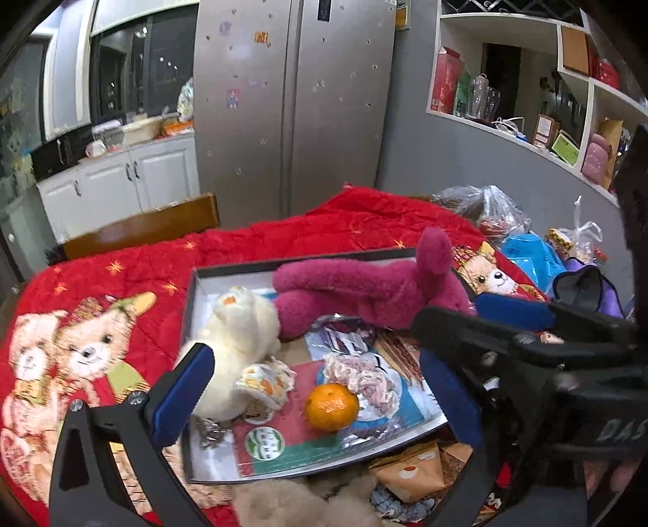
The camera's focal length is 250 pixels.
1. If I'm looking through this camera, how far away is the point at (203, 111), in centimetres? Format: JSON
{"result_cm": 79.4}
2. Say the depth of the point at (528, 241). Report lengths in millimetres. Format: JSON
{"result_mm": 332}
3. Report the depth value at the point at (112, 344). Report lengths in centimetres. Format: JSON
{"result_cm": 19.7}
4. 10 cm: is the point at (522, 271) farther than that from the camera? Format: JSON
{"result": true}
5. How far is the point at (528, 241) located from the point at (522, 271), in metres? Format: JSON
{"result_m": 0.061}
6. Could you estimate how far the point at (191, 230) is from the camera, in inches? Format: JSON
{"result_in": 18.1}
